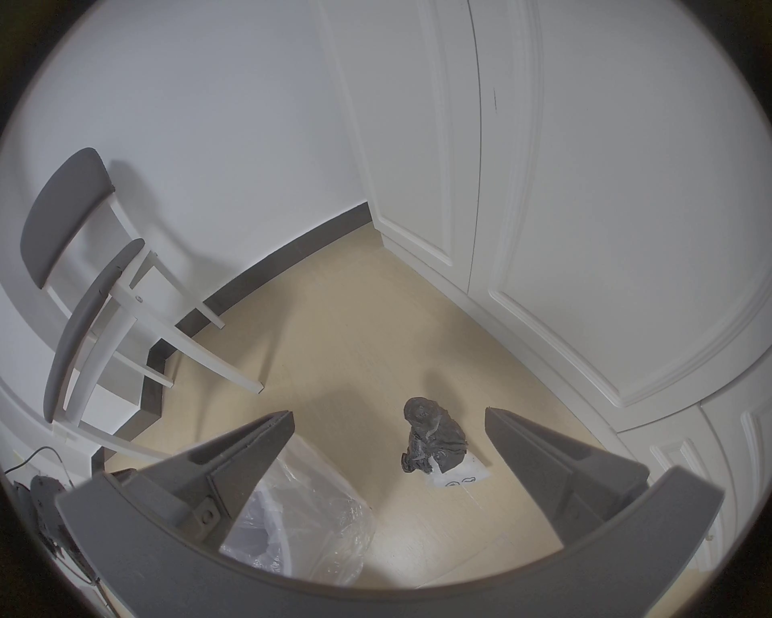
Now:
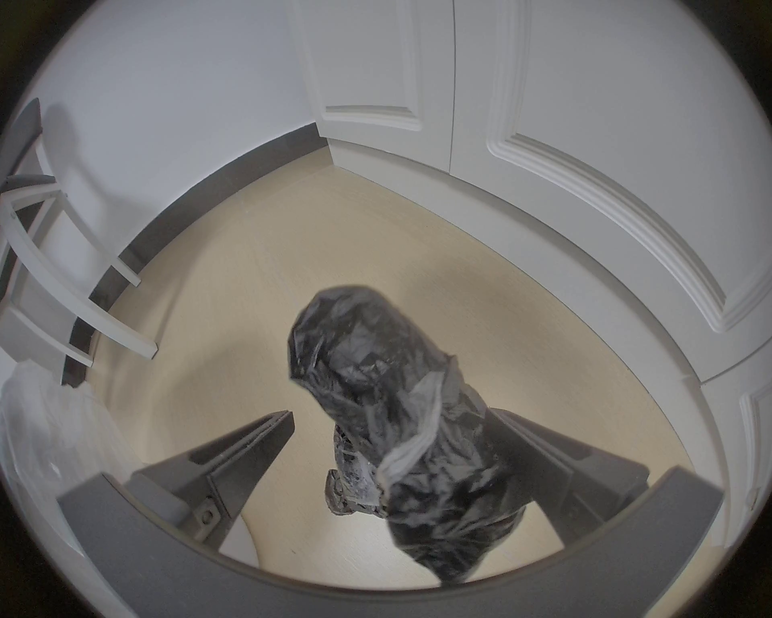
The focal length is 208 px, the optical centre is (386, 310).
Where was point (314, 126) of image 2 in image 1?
[366, 207]
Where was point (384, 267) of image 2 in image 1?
[425, 348]
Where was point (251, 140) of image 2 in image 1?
[316, 218]
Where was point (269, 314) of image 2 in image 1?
[356, 373]
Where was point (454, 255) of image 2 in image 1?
[468, 340]
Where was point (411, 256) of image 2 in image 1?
[441, 340]
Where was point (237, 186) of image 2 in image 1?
[304, 254]
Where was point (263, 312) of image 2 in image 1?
[352, 371]
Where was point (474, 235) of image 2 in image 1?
[482, 326]
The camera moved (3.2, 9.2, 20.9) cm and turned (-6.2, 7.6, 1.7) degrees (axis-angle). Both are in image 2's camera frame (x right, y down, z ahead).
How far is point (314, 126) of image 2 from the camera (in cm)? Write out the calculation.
Match in image 1: (366, 207)
Lens distortion: too large to triangulate
Depth ≈ 53.1 cm
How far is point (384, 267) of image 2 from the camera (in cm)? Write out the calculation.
Match in image 1: (425, 348)
Lens distortion: small
Without the rotation = (425, 348) rotated by (6.2, -7.6, -1.7) degrees = (397, 324)
Shift in y = 324 − 267 = 57 px
Pixels from centre = 324 − 310 = 14 px
Depth = (focal length × move down − pixels from centre × move ahead) / shift = (208 × 9.2 − 14 × 20.9) / 57 = (1913.6 − 292.6) / 57 = 1621 / 57 = 28.4 cm
